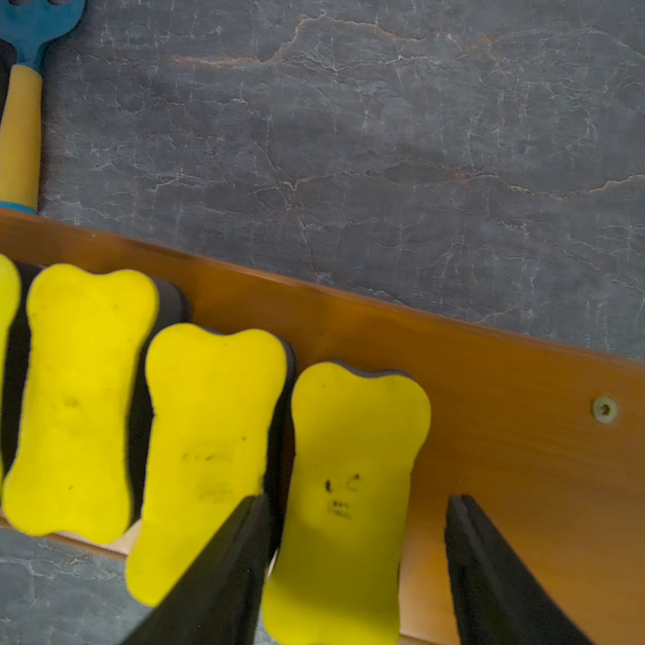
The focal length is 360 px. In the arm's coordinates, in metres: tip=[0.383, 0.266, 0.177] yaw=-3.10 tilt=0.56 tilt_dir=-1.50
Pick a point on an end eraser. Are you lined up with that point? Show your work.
End eraser: at (356, 424)
Spot straight below the gripper: (355, 520)
Error right in the image: about 0.000 m
Error up in the image: about 0.024 m
Image right, in the arm's axes = (cos(yaw), sin(yaw)) = (cos(-3.10), sin(-3.10)) = (-0.999, -0.042)
Image up, in the arm's axes = (-sin(yaw), cos(yaw)) = (0.042, -0.999)
Move = error right * image right + error up * image up = 0.000 * (-0.999, -0.042) + 0.024 * (0.042, -0.999) = (0.001, -0.024) m
Goal = tip + move = (0.383, 0.266) + (0.001, -0.024) = (0.384, 0.242) m
Distance to move = sqrt(0.001^2 + (-0.024)^2) = 0.024 m
Lined up (within 0.02 m)? 0.024 >= 0.02, so no
